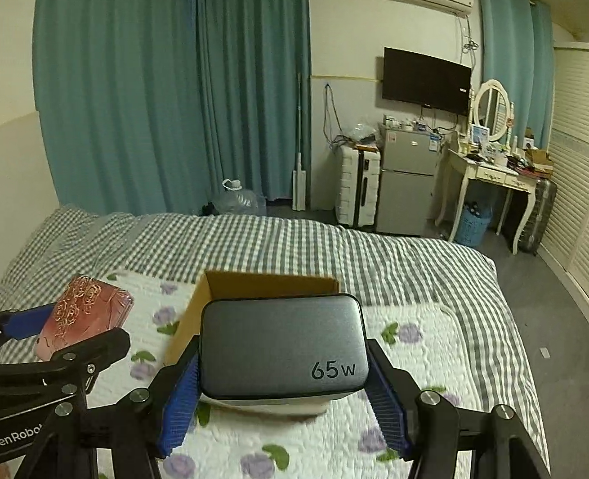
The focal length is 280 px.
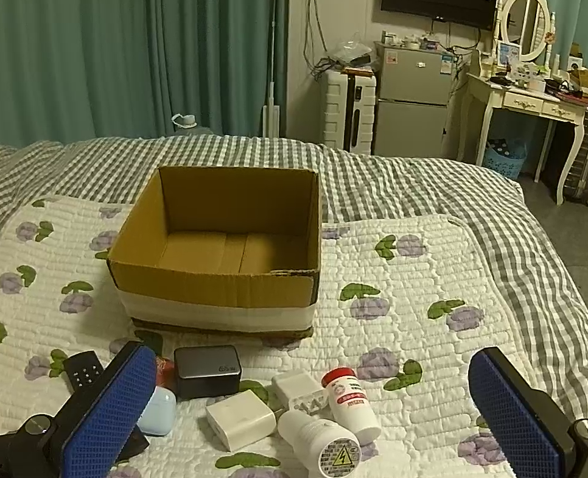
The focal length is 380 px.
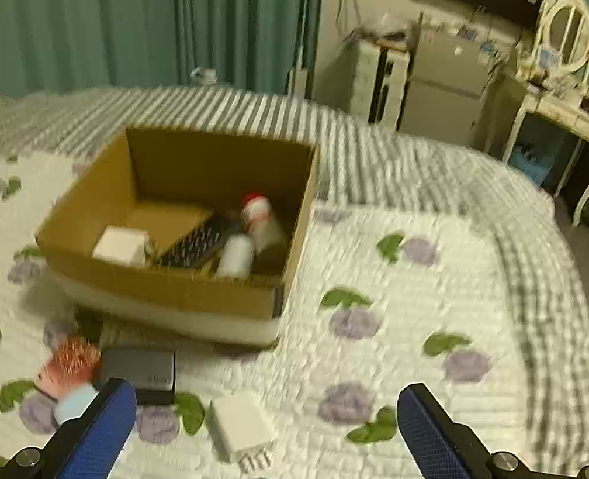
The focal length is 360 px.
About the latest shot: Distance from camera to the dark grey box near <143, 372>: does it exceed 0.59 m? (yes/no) no
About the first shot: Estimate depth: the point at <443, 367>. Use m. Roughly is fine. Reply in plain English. I'd estimate 0.4 m.
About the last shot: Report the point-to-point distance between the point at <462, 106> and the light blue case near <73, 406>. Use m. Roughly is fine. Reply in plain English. My estimate is 2.1 m.
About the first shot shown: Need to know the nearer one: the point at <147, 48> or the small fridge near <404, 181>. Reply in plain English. The point at <147, 48>, it seems.
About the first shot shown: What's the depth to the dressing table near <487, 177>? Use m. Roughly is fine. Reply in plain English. I'd estimate 1.6 m.
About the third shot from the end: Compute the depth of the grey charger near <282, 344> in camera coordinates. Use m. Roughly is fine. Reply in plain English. About 0.1 m from the camera.
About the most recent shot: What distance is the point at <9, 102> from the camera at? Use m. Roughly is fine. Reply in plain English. It's about 0.7 m away.
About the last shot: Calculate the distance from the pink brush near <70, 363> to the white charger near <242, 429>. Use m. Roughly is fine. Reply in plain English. About 0.2 m, straight-line.
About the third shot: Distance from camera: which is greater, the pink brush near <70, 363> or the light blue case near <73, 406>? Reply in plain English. The pink brush lies farther out.
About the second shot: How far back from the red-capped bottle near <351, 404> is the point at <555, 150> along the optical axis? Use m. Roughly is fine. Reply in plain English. by 1.8 m
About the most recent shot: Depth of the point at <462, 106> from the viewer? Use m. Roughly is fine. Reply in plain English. It's roughly 1.7 m from the lens.
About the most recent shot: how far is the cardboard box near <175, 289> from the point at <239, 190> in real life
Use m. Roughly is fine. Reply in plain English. Approximately 0.2 m.
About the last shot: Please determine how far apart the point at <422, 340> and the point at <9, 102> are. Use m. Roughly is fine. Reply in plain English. That's roughly 1.1 m.
